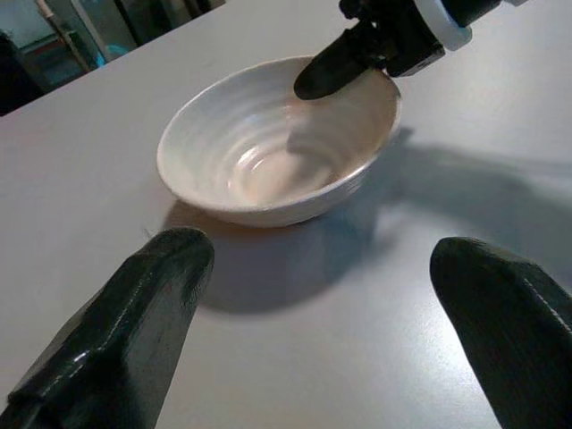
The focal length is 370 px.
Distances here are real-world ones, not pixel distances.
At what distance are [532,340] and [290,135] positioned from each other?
243mm

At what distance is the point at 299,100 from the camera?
0.924ft

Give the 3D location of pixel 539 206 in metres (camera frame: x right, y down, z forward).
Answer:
(0.137, -0.004, 0.199)

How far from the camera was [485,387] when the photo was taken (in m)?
0.078

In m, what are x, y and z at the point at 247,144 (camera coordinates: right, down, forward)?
(-0.034, -0.055, 0.286)

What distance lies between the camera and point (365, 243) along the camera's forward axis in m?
0.211

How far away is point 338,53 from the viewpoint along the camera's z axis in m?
0.233

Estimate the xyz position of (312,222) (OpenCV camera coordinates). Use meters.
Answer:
(0.014, 0.005, 0.231)

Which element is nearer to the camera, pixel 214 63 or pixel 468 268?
pixel 468 268

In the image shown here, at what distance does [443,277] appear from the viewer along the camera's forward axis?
0.316 feet

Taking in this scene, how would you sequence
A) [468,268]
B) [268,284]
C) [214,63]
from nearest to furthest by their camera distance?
[468,268], [268,284], [214,63]

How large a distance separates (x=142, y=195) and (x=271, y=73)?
5.49 inches

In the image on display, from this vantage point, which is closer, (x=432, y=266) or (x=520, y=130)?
(x=432, y=266)

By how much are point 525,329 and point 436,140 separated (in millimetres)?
213

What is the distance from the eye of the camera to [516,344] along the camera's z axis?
0.222 ft

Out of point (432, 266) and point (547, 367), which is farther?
point (432, 266)

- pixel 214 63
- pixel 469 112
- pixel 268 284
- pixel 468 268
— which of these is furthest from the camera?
pixel 214 63

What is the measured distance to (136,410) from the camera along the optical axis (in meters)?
0.065

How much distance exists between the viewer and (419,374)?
154 millimetres

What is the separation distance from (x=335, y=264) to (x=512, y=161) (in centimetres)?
13.1

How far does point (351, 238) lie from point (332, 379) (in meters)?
0.082

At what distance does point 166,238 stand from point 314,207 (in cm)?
11.9

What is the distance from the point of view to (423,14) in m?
0.188
